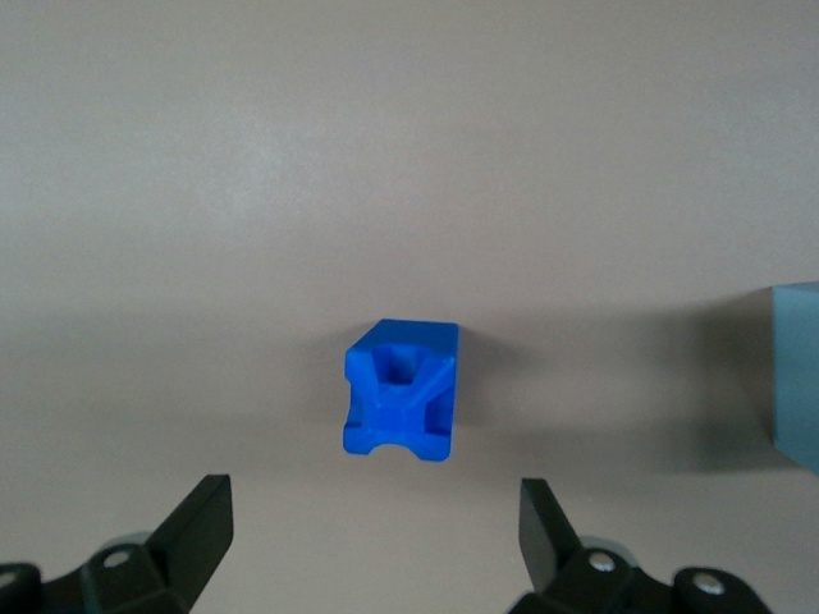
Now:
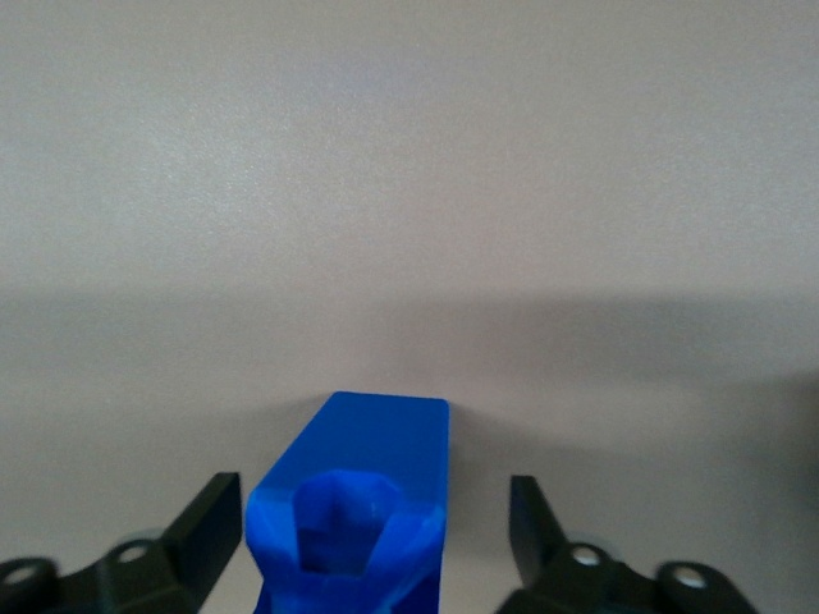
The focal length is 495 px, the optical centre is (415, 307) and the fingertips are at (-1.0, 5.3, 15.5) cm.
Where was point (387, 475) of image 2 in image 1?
[422, 345]
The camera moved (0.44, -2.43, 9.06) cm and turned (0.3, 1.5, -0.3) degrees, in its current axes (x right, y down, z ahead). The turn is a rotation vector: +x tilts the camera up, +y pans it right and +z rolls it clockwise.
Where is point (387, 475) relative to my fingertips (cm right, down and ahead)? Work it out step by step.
In image 1: (422, 345)
Lens distortion: small
Corrected for the turn = (422, 345) rotated by (-0.3, -1.5, 0.3) degrees = (409, 348)
Shift in y = 348 − 475 = -127 px
Pixels from centre = 348 − 307 = 41 px
Depth = (focal length × move down − pixels from centre × move ahead) ÷ shift = (495 × (-2.43) − 41 × 9.06) ÷ (-127) = (-1202.85 − 371.46) ÷ (-127) = -1574.31 ÷ (-127) = 12.4 cm
Right of the camera = (x − centre x) × depth ÷ focal length = (387 − 415) × 12.4 ÷ 495 = -0.7 cm
Down from the camera = (y − centre y) × depth ÷ focal length = (475 − 307) × 12.4 ÷ 495 = 4.2 cm
Offset = (right, down, depth) − fingertips = (-0.7, 4.2, 12.4) − (-1.0, 5.3, 15.5) = (0.3, -1.1, -3.1) cm
Would the fingertips close on that exact spot? maybe
